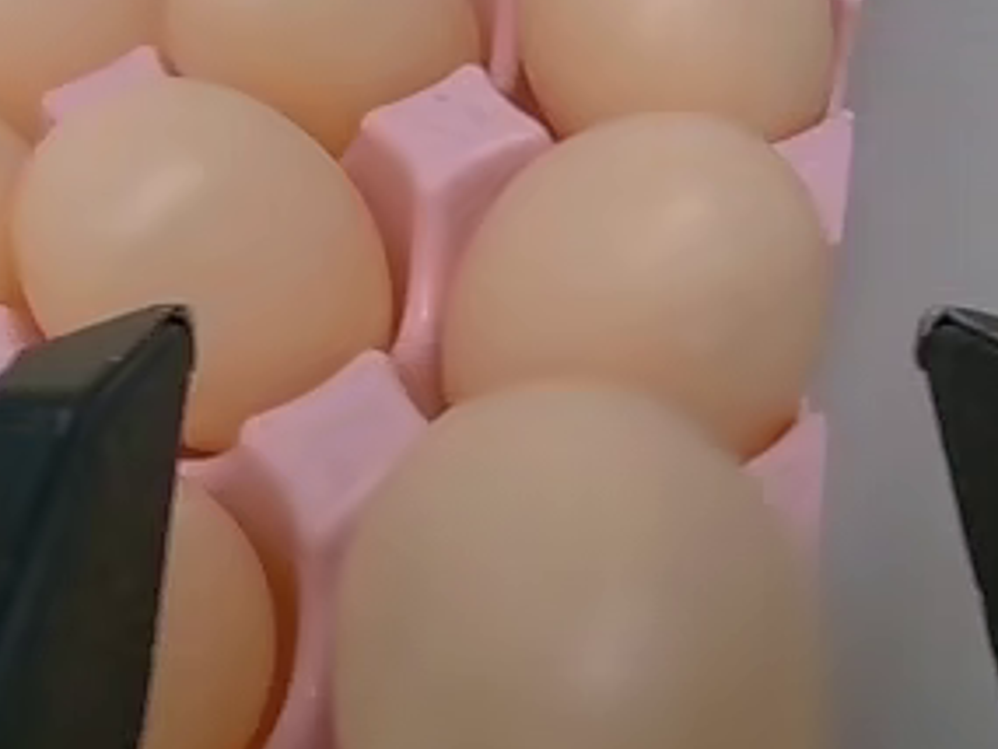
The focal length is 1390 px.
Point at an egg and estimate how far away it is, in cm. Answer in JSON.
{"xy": [579, 666], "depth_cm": 9.6}
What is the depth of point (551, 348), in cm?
13.7
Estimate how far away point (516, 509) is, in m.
0.10
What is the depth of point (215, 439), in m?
0.15
